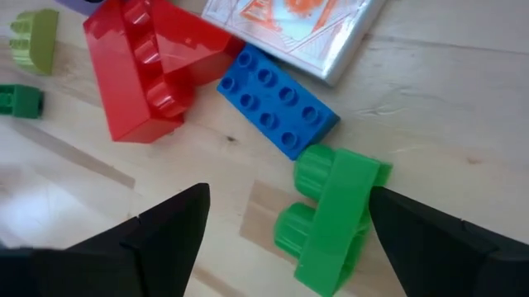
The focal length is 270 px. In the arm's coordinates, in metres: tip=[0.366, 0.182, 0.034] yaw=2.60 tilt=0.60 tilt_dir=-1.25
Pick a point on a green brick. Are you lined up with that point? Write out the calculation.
Green brick: pixel (334, 216)
Spot straight below the gripper: (307, 189)
Error right in the image ~ 0.013 m
Error up in the image ~ -0.011 m
Image right, in the arm's axes = (cos(yaw), sin(yaw)) = (cos(2.60), sin(2.60)) = (-0.857, 0.516)
Image up, in the arm's axes = (-sin(yaw), cos(yaw)) = (-0.516, -0.857)
Move = error right * image right + error up * image up = 0.013 * (-0.857, 0.516) + (-0.011) * (-0.516, -0.857) = (-0.005, 0.016) m
Goal = tip + move = (0.366, 0.182) + (-0.005, 0.016) = (0.361, 0.198) m
Length of the move = sqrt((-0.005)**2 + 0.016**2) = 0.017 m
Lined up (within 0.02 m)? 0.017 < 0.02, so yes
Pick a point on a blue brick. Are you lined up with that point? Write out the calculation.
Blue brick: pixel (277, 99)
Spot straight below the gripper: (307, 189)
Error right in the image ~ -0.017 m
Error up in the image ~ 0.046 m
Image right, in the arm's axes = (cos(yaw), sin(yaw)) = (cos(2.60), sin(2.60)) = (-0.857, 0.516)
Image up, in the arm's axes = (-sin(yaw), cos(yaw)) = (-0.516, -0.857)
Move = error right * image right + error up * image up = -0.017 * (-0.857, 0.516) + 0.046 * (-0.516, -0.857) = (-0.009, -0.048) m
Goal = tip + move = (0.366, 0.182) + (-0.009, -0.048) = (0.357, 0.134) m
Length of the move = sqrt((-0.009)**2 + (-0.048)**2) = 0.049 m
Lined up (within 0.02 m)? 0.049 >= 0.02, so no
